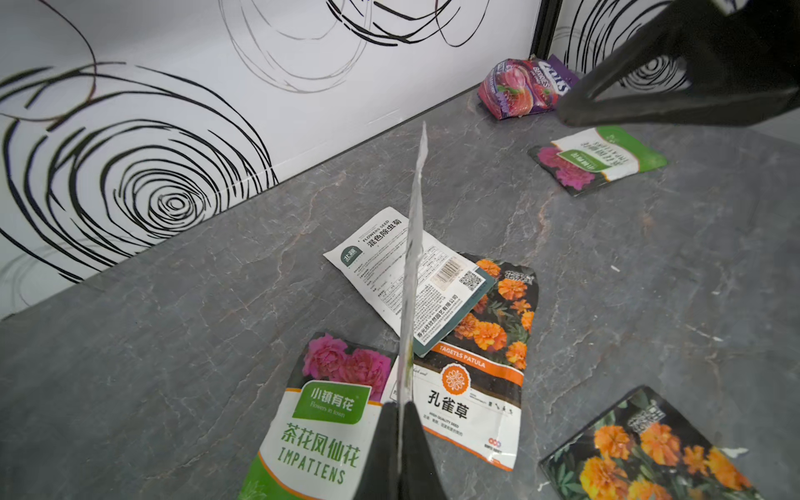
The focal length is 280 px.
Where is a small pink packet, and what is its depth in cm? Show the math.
Location: (523, 87)
Opposite edges: (478, 93), (577, 77)
Apparent span = sqrt((577 - 478)^2 + (93 - 77)^2) = 100 px
Physical span ≈ 17.1 cm
Distance from the camera = focal length * physical span / apparent span = 280 * 17.1 / 100 = 47.9 cm
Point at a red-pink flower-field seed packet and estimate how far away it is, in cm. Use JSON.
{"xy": [598, 155], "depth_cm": 38.9}
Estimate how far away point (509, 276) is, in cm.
29.9
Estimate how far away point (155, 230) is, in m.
0.416
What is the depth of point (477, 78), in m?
0.585
